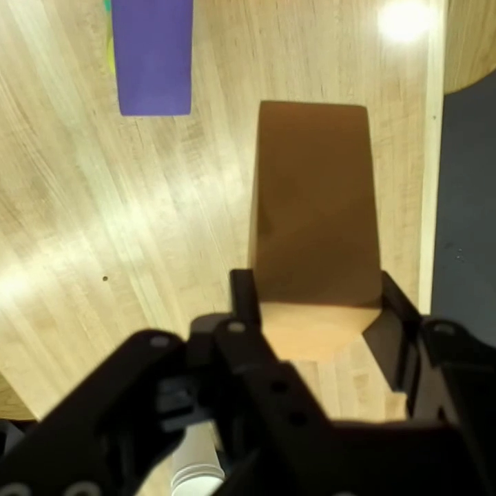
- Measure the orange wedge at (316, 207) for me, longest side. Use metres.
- 0.093m.
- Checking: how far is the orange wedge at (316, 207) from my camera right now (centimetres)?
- 16.3cm.
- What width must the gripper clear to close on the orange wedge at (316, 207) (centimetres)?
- 4.0cm.
